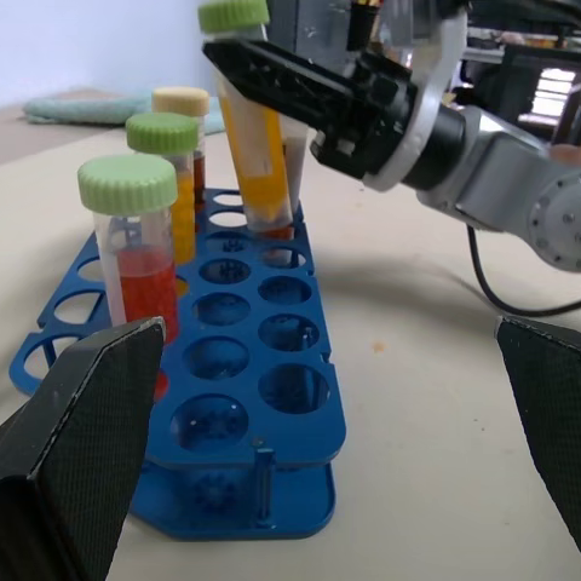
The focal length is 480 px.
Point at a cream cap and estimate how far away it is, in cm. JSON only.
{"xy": [182, 103], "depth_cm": 27.7}
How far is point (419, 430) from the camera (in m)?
0.22
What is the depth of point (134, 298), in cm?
18.6
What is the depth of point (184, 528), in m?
0.17
